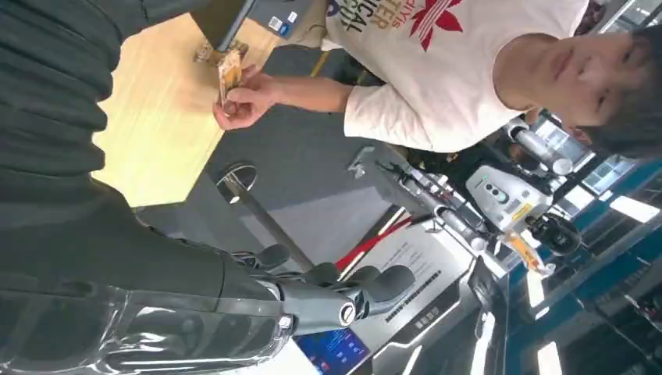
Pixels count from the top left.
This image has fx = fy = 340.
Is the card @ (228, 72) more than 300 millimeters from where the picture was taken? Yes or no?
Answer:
yes
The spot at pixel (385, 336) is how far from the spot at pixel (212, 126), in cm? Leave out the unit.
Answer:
784.1
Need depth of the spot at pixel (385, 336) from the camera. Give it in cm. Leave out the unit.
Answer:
753.5
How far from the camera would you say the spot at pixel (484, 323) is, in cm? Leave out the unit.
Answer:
429.6
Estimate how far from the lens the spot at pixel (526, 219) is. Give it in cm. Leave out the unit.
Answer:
173.1
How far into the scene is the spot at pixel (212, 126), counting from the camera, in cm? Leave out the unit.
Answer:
60.5
